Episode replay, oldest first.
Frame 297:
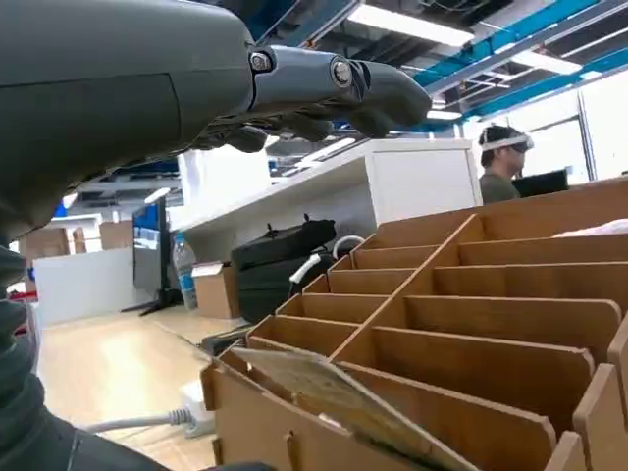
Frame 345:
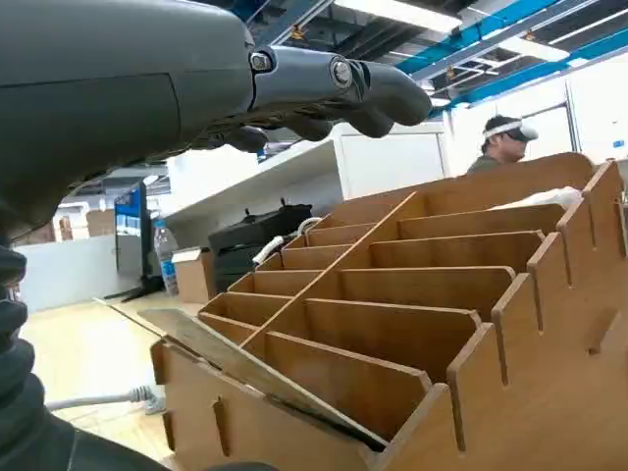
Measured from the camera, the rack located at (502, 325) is 12.1 cm away.
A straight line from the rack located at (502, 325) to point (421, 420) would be 4.0 cm long.
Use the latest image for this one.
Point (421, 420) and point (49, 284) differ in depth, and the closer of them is point (421, 420).
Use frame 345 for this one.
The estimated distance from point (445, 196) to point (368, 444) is 16.6 cm.
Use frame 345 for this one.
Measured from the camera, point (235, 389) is 15.9 cm away.
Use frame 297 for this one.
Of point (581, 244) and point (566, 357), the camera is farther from point (581, 244).
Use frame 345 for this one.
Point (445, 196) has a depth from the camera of 23.9 cm.
